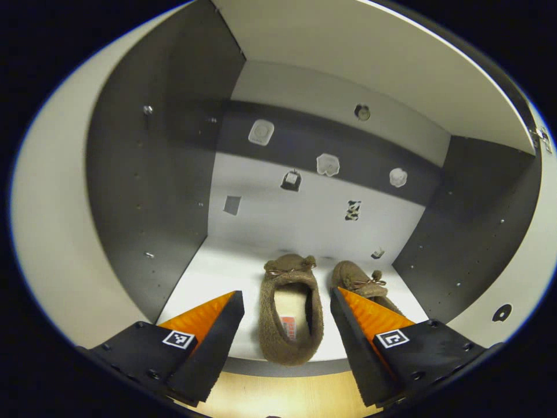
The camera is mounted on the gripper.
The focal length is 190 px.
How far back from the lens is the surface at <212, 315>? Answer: 94 millimeters
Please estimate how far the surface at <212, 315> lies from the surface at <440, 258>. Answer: 473 millimeters
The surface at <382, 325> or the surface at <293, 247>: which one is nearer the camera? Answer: The surface at <382, 325>
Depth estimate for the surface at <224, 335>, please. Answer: 86 millimeters
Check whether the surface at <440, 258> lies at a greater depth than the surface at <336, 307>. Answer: Yes
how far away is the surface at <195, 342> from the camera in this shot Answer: 61 millimeters
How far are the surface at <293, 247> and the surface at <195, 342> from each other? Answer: 365 millimeters
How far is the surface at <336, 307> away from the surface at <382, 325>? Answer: 48 millimeters
